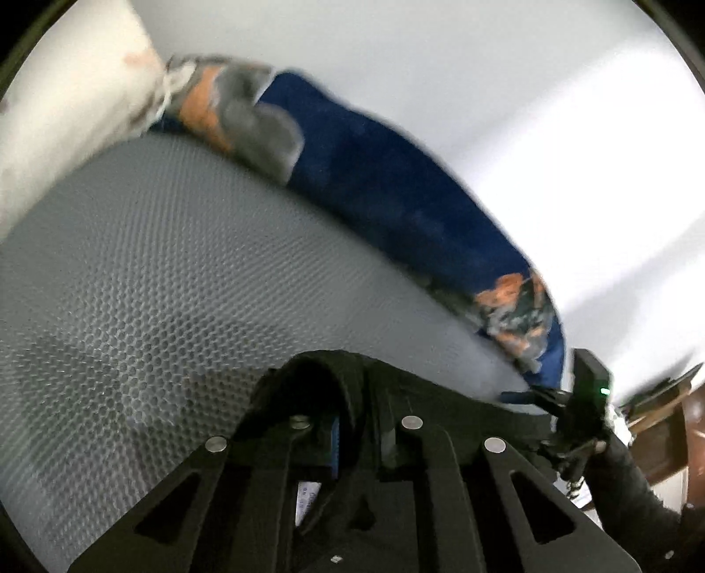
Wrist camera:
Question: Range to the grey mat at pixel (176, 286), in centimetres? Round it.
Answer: 14 cm

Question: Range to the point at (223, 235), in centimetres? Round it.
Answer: 18 cm

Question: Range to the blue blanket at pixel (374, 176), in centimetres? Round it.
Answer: 21 cm

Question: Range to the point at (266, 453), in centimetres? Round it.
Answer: 6 cm

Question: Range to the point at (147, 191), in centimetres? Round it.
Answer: 14 cm

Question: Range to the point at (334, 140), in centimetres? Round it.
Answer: 20 cm

